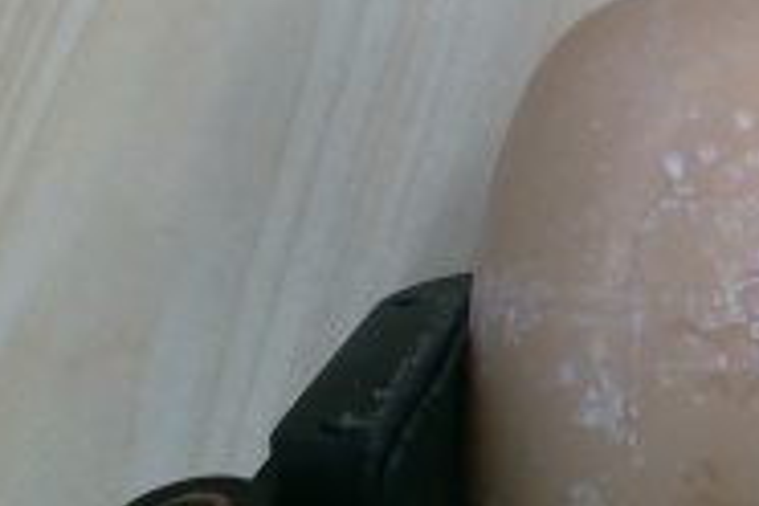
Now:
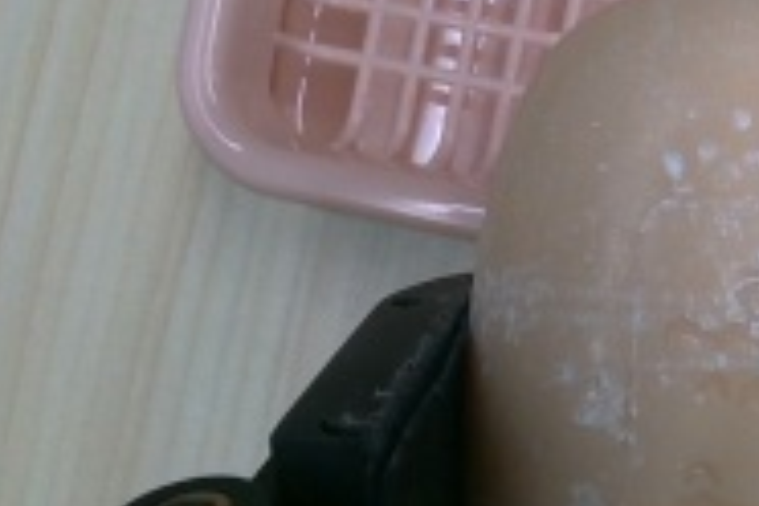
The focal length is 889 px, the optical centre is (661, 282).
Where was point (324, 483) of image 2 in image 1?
on the gripper
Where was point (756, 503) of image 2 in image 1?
moved
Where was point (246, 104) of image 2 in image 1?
out of view
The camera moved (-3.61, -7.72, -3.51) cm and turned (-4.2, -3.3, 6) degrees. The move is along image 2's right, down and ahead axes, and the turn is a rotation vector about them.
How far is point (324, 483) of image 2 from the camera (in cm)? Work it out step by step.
Same point in image 1: it moves with the camera, so can't triangulate
Depth by eye ≈ 6.7 cm
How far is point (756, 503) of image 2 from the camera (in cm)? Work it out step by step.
Same point in image 1: it moved, so can't triangulate
Depth by eye ≈ 7.3 cm
